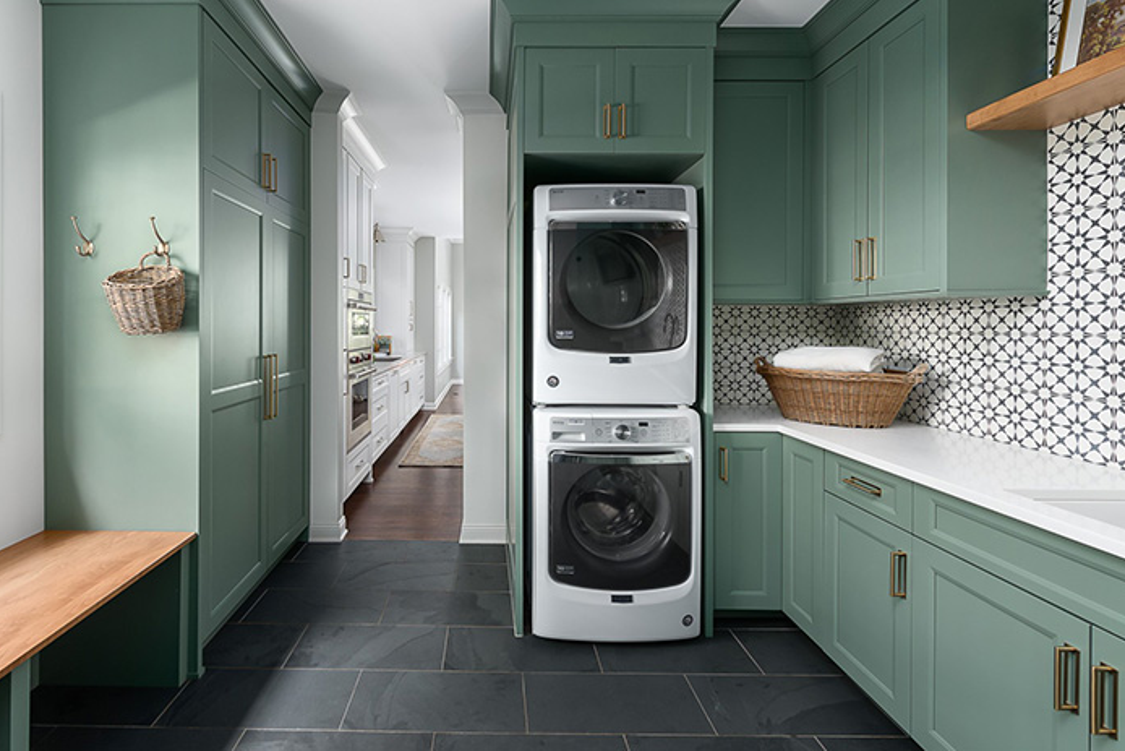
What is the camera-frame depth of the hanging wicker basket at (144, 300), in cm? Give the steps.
Edge pixels: (104, 294), (186, 294)
True size across the view ≈ 25.6 cm
Size in pixels = 186 - 104 = 82 px
Focal length ≈ 610 px
Distance = focal length × true size / size in pixels = 610 × 25.6 / 82 = 190.4 cm
